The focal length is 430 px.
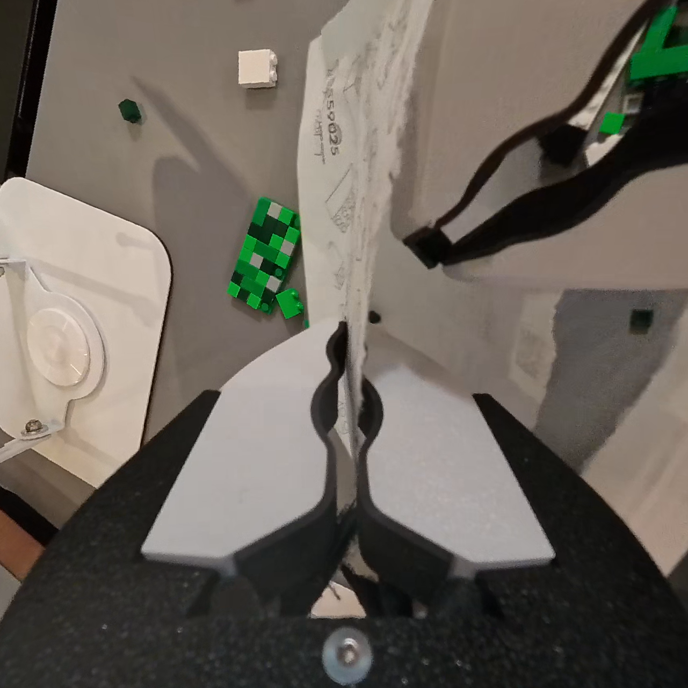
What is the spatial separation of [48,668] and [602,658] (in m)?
0.067

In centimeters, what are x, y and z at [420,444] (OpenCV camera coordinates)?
(1.4, 1.9, 8.3)

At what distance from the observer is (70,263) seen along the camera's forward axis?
324mm

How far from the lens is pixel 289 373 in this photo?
0.101 metres

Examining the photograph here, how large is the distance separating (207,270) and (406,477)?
24.9 cm

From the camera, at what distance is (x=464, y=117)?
0.209 feet

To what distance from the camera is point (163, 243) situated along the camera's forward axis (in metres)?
0.297

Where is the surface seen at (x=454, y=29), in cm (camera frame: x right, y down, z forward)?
(1.4, -4.0, 5.7)

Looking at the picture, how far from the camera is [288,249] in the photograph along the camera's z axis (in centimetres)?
26.0

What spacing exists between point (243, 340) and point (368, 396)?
0.682 feet

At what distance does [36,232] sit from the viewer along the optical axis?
1.078 feet

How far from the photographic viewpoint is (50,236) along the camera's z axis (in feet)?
1.067

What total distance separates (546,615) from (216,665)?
42 millimetres

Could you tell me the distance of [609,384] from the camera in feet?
0.730

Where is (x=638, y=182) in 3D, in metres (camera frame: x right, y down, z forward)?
(0.040, -0.022, 0.060)

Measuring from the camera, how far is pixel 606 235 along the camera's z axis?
0.067m
